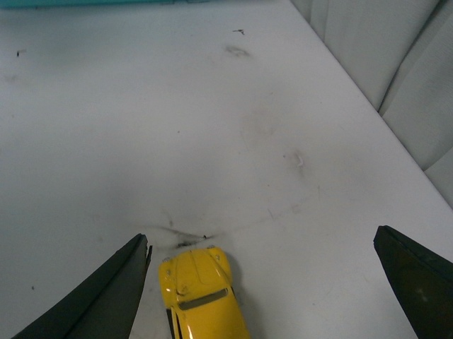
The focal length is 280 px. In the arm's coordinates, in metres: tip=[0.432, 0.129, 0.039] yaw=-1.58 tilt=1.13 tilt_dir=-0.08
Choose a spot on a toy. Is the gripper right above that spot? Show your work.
Toy: pixel (199, 289)
Going straight down, the gripper lands at: (219, 287)
Offset right in the image ~ -0.011 m
Offset up in the image ~ -0.002 m
Image right, in the arm's axes = (cos(yaw), sin(yaw)) = (cos(-1.58), sin(-1.58)) = (-0.009, -1.000)
Image up, in the arm's axes = (-sin(yaw), cos(yaw)) = (1.000, -0.009)
Move = offset right * image right + offset up * image up = -0.011 * (-0.009, -1.000) + (-0.002) * (1.000, -0.009) = (-0.002, 0.011) m
New position = tip + move = (0.432, 0.129) + (-0.002, 0.011) = (0.430, 0.140) m
Length of the move = sqrt((-0.002)**2 + 0.011**2) = 0.011 m
Lined up (within 0.02 m)? 0.011 < 0.02, so yes
